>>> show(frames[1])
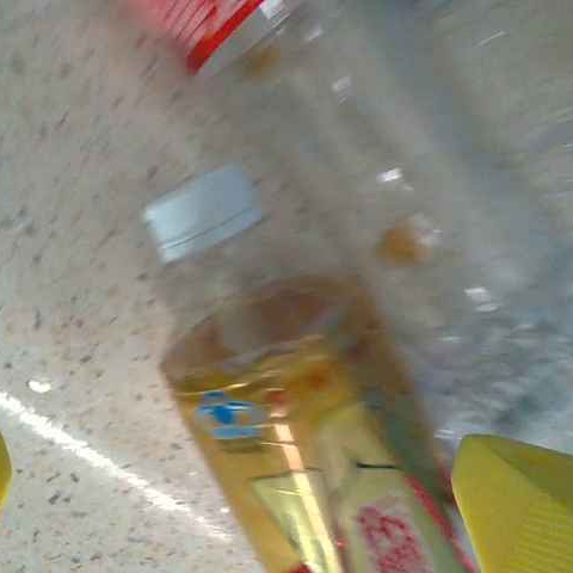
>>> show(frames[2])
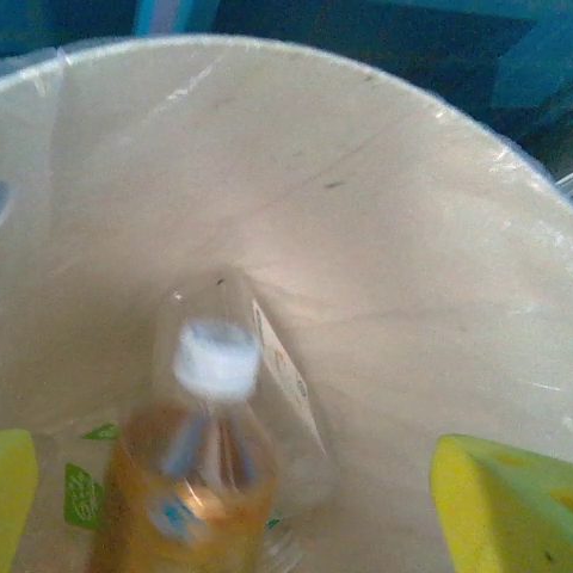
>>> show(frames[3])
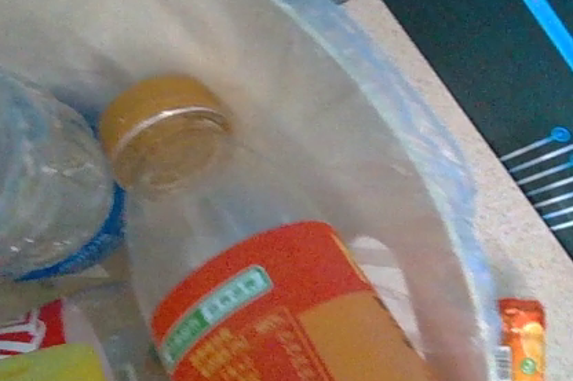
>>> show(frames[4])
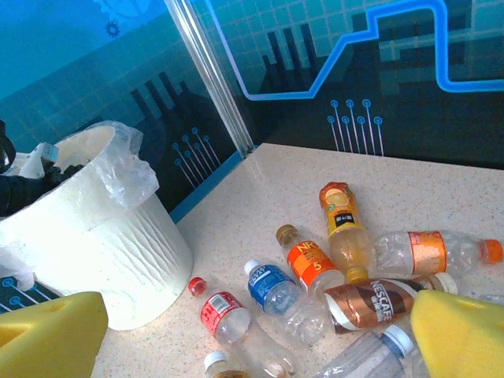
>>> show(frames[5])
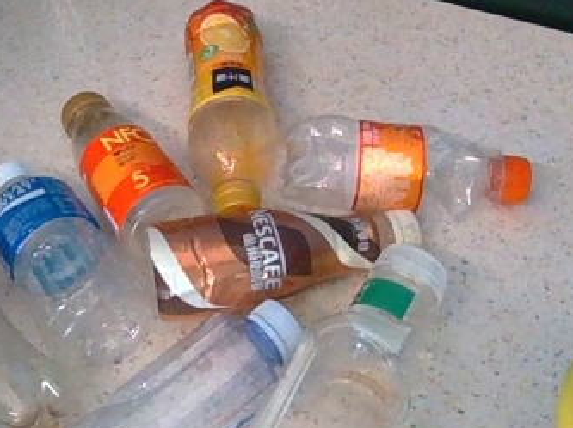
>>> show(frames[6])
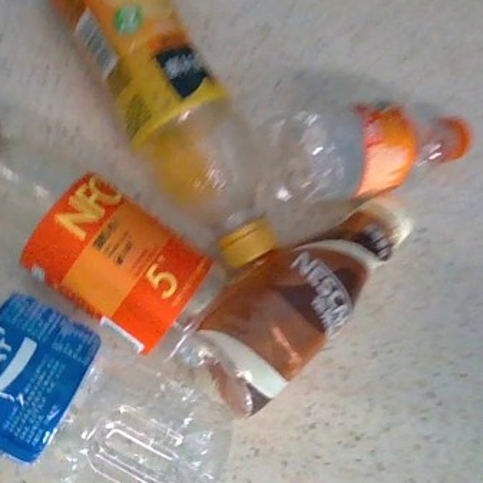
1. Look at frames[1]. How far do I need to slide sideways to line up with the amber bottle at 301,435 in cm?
right: 1.7
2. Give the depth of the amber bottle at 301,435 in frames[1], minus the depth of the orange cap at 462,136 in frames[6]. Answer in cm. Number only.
-25.7
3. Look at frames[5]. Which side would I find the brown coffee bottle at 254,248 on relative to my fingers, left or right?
right
